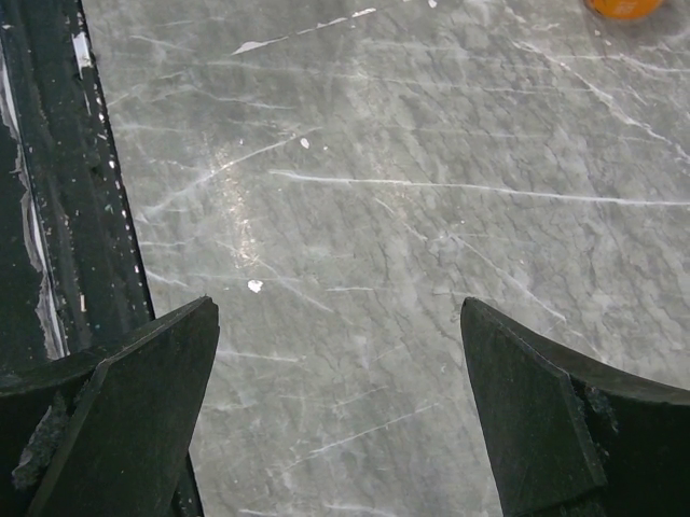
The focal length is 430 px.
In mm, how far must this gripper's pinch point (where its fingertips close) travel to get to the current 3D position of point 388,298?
141

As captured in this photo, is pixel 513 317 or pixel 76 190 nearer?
pixel 513 317

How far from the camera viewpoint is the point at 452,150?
0.298 metres

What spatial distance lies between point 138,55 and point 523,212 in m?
0.306

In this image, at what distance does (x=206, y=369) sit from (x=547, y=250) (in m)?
0.237

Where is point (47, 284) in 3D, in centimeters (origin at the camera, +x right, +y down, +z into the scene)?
(-21.3, 2.0, 29.2)

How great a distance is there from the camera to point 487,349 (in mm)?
119

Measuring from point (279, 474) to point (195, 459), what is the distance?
0.057 m

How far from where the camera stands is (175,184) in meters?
0.303

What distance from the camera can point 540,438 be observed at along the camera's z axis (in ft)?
0.279

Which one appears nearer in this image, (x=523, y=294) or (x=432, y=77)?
(x=523, y=294)

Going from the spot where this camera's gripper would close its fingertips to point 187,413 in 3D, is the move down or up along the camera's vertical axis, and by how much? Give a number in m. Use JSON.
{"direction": "down", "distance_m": 0.027}

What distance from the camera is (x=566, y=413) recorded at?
0.075m

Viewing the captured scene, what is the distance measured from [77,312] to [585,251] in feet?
1.154

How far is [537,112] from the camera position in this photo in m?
0.299

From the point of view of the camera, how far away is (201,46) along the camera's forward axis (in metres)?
0.316

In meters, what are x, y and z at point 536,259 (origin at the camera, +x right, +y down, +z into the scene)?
(0.124, 0.002, 0.286)

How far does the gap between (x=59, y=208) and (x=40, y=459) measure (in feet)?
0.961

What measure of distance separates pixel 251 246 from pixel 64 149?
0.521ft

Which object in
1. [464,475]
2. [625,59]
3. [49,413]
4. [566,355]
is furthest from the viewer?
[625,59]

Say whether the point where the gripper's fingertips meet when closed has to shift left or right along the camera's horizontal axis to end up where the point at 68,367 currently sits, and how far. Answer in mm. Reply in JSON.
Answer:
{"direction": "left", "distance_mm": 53}

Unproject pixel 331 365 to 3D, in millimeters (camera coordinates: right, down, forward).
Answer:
(-14, 73, 282)

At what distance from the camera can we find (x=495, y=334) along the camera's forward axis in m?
0.112

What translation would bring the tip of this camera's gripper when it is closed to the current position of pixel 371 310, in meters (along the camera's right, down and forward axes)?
(0.018, 0.018, 0.137)

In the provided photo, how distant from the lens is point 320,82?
0.308 metres

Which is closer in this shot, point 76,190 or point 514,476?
point 514,476

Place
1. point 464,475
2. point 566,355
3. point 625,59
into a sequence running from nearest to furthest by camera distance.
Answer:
point 566,355 → point 464,475 → point 625,59
